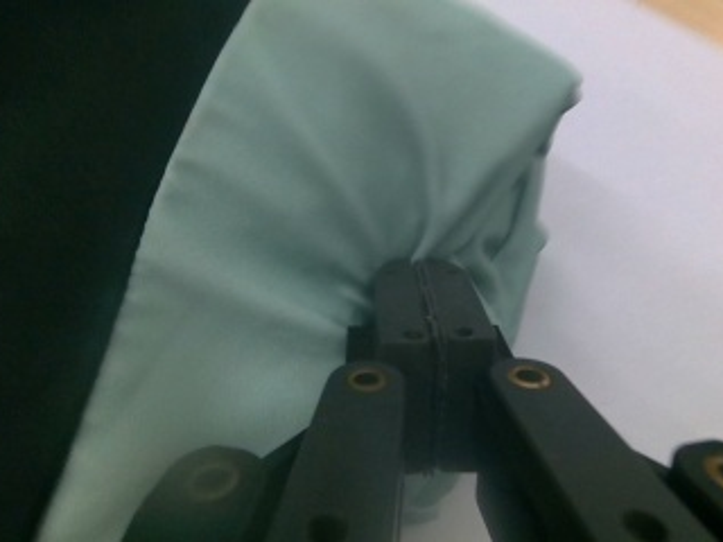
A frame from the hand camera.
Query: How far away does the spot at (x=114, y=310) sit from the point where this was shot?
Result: 0.117 metres from the camera.
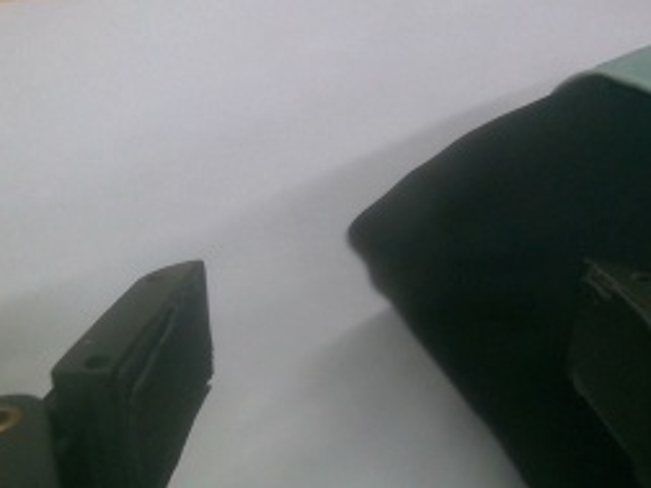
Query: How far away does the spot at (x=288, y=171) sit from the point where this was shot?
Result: 0.221 metres from the camera.
